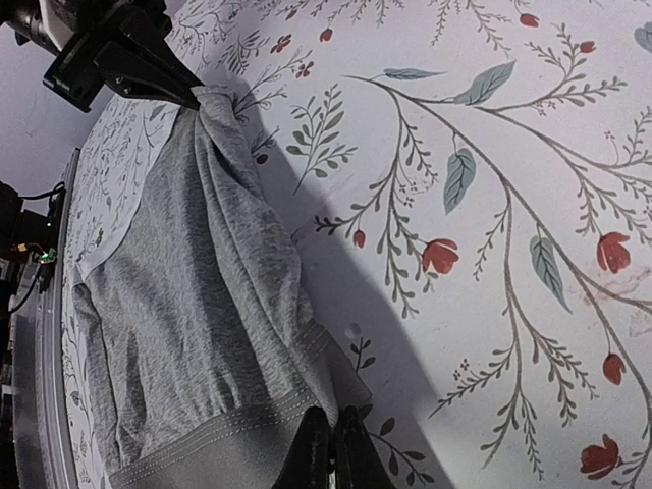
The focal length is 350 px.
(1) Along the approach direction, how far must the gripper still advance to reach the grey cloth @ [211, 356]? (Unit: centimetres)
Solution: 3.2
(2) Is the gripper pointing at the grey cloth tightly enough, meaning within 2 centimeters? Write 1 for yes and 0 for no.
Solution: 0
